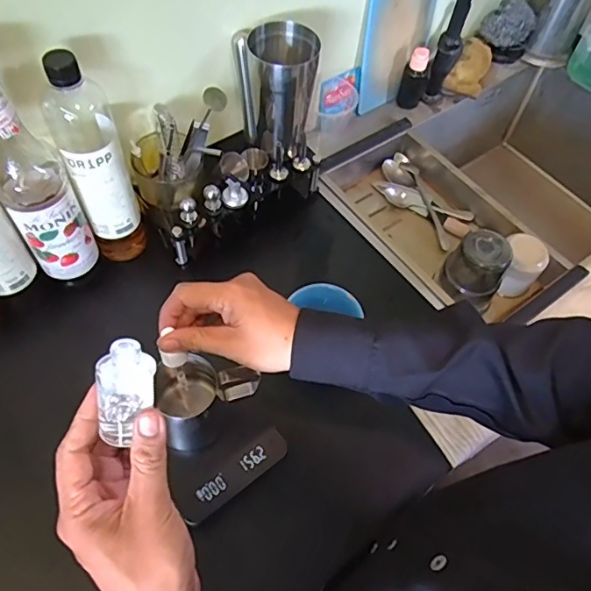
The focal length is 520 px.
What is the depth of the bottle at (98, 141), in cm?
60.0
